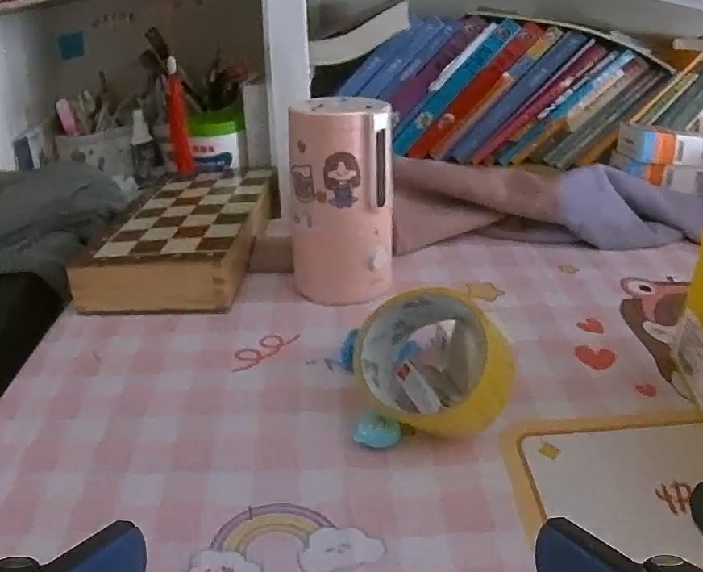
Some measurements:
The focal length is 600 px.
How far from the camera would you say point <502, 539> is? about 29.1 cm
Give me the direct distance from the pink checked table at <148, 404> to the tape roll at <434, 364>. about 19.9 cm
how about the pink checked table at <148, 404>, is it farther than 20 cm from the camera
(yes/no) yes
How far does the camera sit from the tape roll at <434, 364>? about 38.9 cm
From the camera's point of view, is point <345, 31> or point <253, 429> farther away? point <345, 31>
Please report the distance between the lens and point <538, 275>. about 57.0 cm
